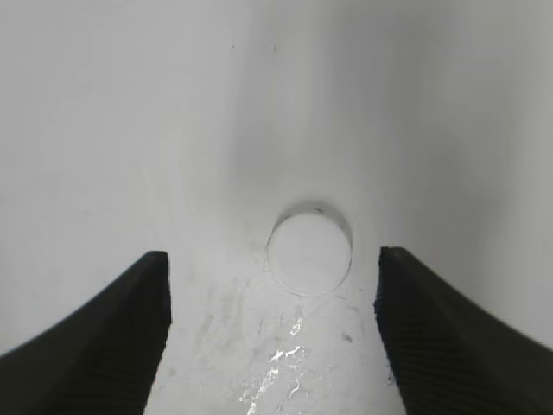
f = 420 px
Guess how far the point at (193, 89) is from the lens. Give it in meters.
About 0.203 m

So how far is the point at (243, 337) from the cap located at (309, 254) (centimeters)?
About 5.5 cm

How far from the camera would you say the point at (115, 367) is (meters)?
About 0.084 m

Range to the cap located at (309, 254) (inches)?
About 7.9 in

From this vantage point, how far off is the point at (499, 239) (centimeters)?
About 19.2 cm

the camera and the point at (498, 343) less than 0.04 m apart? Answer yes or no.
No

